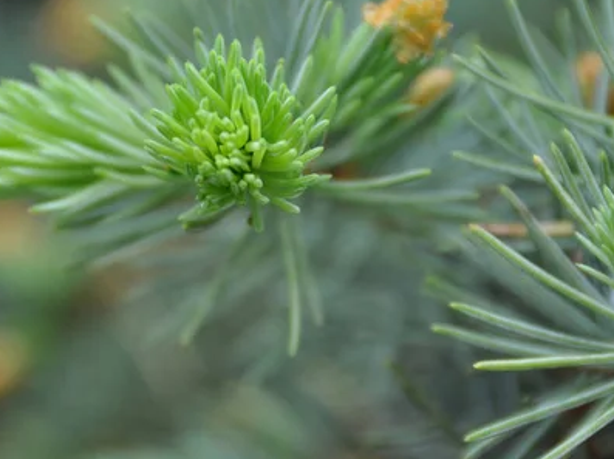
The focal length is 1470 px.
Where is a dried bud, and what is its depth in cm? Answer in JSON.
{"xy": [413, 16], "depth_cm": 22.3}
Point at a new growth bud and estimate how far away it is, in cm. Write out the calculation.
Location: (240, 135)
Opposite edges: (170, 84), (305, 189)
Size in pixels = √((305 − 170)² + (189 − 84)²) = 171 px
Actual size ≈ 2.3 cm
Distance from the camera = focal length × actual size / size in pixels = 1470 × 2.3 / 171 = 19.8 cm
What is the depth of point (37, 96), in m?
0.225
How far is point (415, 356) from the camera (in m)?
0.289
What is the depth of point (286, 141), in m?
0.199
